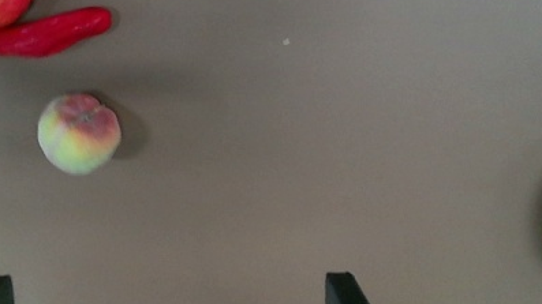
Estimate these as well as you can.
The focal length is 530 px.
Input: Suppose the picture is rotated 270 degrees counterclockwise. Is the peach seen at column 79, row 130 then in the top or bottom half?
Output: top
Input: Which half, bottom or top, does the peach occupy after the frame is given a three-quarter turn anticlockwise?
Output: top
